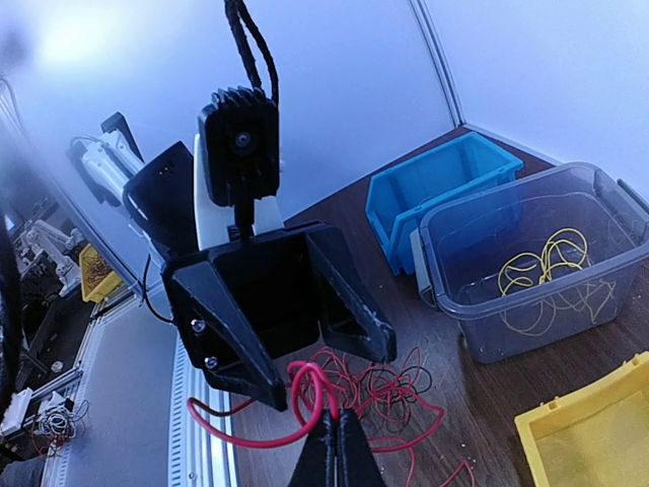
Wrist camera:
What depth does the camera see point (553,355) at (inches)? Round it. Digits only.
13

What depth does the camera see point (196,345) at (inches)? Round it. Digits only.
6

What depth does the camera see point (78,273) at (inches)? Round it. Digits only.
47

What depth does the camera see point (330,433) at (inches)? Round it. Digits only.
3

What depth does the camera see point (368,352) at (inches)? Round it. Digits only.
6

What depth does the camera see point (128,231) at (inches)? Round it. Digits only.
32

